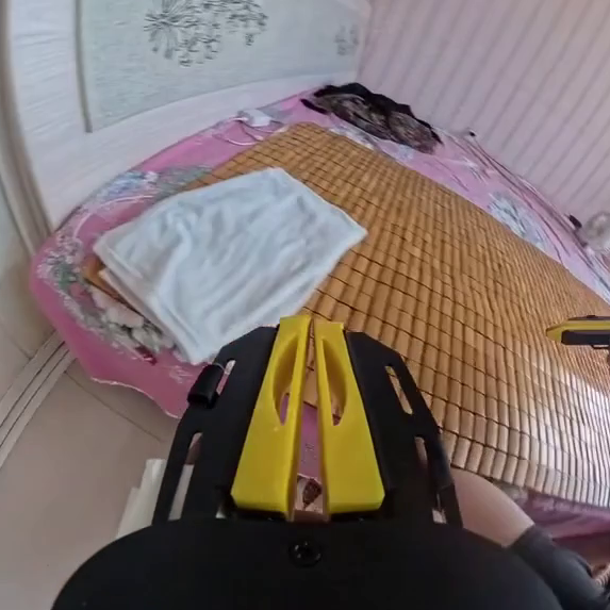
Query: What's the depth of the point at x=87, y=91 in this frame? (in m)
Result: 0.36 metres
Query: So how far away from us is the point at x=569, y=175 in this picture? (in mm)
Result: 1493 millimetres
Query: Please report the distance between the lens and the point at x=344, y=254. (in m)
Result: 0.42 metres
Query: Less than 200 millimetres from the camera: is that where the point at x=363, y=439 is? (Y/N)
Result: Y
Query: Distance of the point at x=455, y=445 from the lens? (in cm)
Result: 30 centimetres
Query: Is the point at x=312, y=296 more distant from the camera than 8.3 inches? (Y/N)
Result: Y
